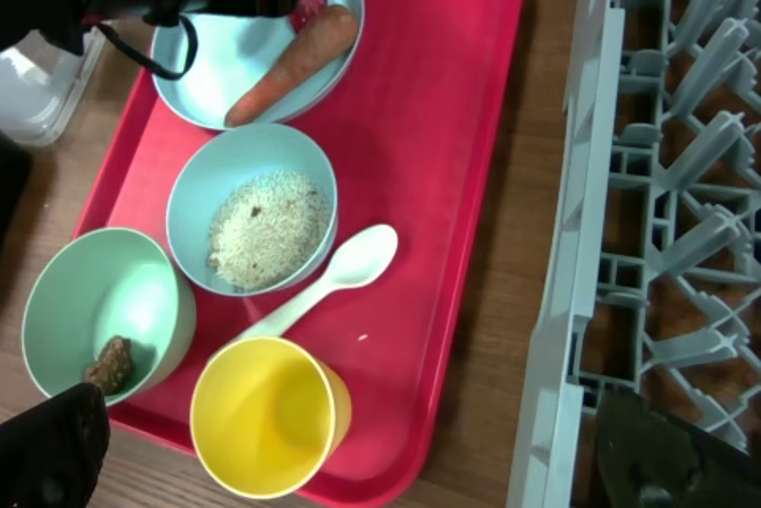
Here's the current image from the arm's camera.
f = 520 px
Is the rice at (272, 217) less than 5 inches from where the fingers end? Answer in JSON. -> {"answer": false}
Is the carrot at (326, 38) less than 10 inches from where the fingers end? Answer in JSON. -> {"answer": false}
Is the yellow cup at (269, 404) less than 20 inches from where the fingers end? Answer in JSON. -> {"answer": true}
